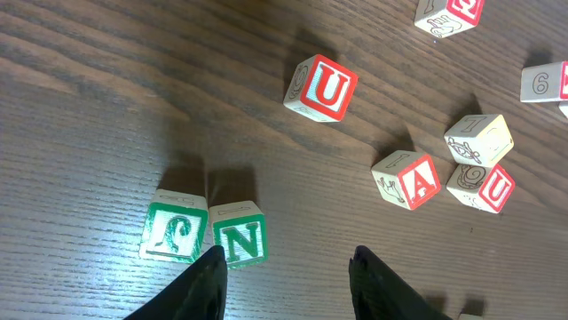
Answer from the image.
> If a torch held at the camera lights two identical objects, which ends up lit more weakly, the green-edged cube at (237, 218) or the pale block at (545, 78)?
the pale block
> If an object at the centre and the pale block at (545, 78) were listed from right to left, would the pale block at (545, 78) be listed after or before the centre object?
before
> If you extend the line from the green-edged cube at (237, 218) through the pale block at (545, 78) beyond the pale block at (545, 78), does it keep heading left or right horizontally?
right
